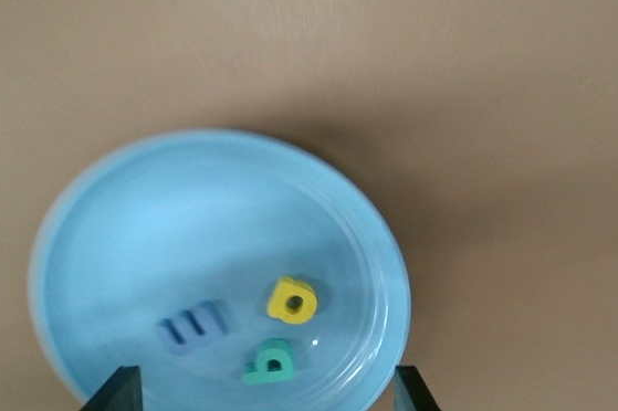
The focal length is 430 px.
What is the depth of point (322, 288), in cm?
24.1
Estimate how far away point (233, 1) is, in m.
0.201
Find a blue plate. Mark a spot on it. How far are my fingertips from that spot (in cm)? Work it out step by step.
Where the fingertips would meet: at (269, 375), depth: about 16.4 cm
Blue plate: at (72, 231), depth: about 21.8 cm
Forward = object depth - fingertip depth = 21.8 - 16.4 = 5.4 cm
Right of the fingertips: about -10.4 cm
Down from the fingertips: about -5.3 cm
Distance = sqrt(forward^2 + right^2 + down^2) = sqrt(5.4^2 + (-10.4)^2 + (-5.3)^2) = 12.9 cm
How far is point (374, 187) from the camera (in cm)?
22.9
